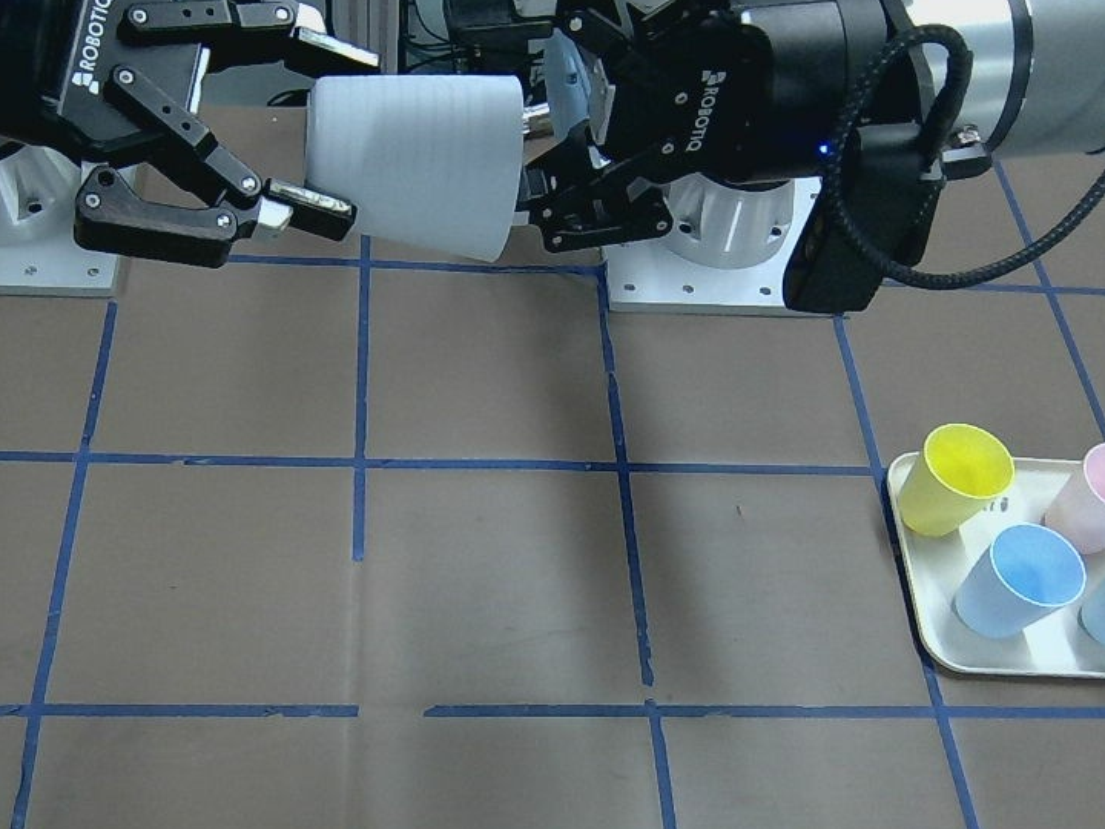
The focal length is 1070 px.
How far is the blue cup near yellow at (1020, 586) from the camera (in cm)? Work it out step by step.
Opposite edges: (979, 633), (1060, 538)
Real span ≈ 9.9 cm
Span in the image = √((1060 − 979)² + (633 − 538)²) = 125 px
Depth = focal length × real span / span in the image = 1070 × 9.9 / 125 = 84.7 cm
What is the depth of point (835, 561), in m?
0.942
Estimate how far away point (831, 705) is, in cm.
87.2
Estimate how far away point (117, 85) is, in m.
0.398
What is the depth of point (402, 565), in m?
0.916
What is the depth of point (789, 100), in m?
0.406
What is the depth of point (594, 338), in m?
1.053
